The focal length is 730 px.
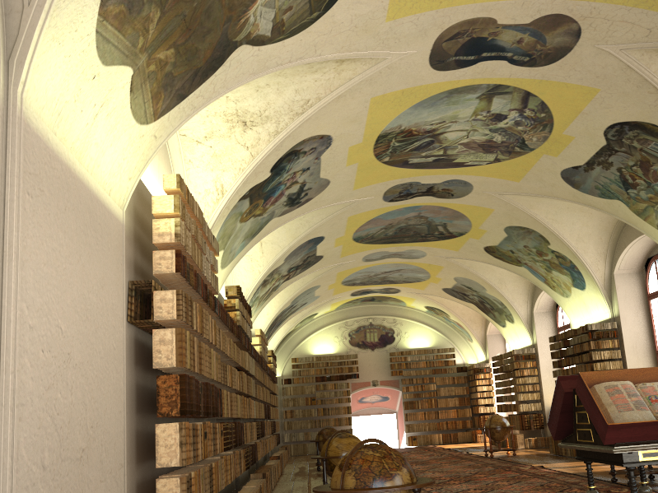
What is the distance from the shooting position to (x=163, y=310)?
8.77 m

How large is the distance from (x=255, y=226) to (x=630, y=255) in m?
11.2

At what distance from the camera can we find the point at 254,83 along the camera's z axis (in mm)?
11464

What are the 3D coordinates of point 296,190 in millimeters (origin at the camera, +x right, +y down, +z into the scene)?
(-695, -1218, 16001)

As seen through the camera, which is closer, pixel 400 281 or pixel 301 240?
pixel 301 240

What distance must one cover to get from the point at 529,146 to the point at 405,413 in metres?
23.0

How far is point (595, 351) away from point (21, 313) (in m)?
18.3

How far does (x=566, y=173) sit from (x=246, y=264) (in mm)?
8884

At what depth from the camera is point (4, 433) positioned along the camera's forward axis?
16.2 feet

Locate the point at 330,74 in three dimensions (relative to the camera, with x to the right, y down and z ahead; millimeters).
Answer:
(31, -2754, 11776)

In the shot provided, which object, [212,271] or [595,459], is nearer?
[595,459]

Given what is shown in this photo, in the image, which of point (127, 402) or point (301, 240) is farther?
point (301, 240)

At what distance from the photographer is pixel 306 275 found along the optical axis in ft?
84.7

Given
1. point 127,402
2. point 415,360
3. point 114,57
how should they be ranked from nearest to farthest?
point 114,57, point 127,402, point 415,360

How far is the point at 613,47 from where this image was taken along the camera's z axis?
11.8m

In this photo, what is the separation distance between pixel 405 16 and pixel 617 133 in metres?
6.21

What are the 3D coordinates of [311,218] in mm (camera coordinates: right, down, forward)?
(-458, -749, 19668)

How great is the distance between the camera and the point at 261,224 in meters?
16.3

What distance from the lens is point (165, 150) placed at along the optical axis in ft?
39.7

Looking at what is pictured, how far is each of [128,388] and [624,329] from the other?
16.3m

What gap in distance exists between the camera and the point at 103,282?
7488mm

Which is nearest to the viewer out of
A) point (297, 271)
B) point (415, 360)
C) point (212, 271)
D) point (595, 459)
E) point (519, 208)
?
point (595, 459)

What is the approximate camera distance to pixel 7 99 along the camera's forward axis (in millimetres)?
5481
